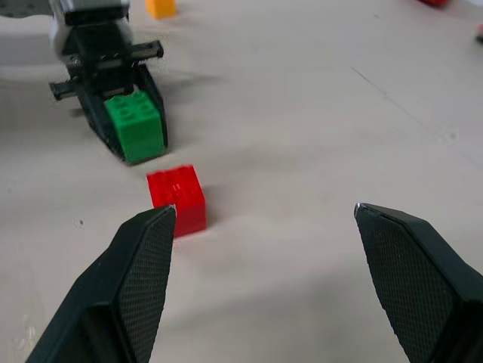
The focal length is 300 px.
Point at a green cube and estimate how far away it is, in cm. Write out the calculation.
Position in the image: (133, 113)
Edge pixels: (127, 95), (150, 157)
Size in the image = √((150 - 127)² + (157 - 95)²) = 66 px
Physical size ≈ 4.9 cm
Distance = focal length · physical size / size in the image = 300 · 4.9 / 66 = 22.3 cm
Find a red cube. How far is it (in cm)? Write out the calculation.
Position in the image: (176, 187)
Edge pixels: (170, 169), (187, 233)
Size in the image = √((187 - 170)² + (233 - 169)²) = 66 px
Physical size ≈ 4.3 cm
Distance = focal length · physical size / size in the image = 300 · 4.3 / 66 = 19.5 cm
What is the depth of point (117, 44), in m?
0.23
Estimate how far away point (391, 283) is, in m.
0.08
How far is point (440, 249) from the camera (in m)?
0.07
